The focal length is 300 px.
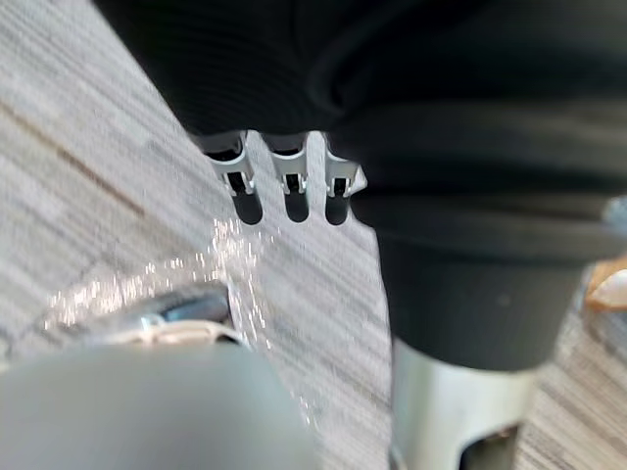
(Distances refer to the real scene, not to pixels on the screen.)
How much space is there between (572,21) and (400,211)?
36 millimetres

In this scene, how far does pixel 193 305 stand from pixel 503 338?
388 mm

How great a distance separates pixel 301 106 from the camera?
0.234 ft

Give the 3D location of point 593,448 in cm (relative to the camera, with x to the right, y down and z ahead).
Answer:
(57.0, 43.0, 61.2)

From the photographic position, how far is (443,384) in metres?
0.06

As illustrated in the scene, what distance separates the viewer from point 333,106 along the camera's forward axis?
0.215 feet

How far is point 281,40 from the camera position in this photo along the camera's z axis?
2.18 inches

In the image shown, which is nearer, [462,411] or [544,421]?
[462,411]

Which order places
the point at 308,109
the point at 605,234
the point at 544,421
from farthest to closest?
1. the point at 544,421
2. the point at 308,109
3. the point at 605,234

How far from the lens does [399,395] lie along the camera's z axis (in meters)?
0.07

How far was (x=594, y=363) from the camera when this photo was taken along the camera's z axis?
625mm

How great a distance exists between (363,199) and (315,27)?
0.112 ft

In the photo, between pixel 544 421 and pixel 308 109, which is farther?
pixel 544 421

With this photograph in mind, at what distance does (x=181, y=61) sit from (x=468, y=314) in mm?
82

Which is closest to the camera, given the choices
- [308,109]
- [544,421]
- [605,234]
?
[605,234]

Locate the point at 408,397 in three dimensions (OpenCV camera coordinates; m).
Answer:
(0.020, 0.036, 0.070)

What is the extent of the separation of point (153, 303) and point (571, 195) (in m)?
0.43

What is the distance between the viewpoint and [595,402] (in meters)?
0.62

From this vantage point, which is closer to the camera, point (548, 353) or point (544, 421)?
point (548, 353)

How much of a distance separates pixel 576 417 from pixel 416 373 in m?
0.81

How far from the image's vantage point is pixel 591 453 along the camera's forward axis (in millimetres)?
610

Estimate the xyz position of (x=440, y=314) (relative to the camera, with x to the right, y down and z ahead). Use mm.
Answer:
(25, 15, 63)

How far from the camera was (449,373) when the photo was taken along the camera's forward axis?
6.4 centimetres
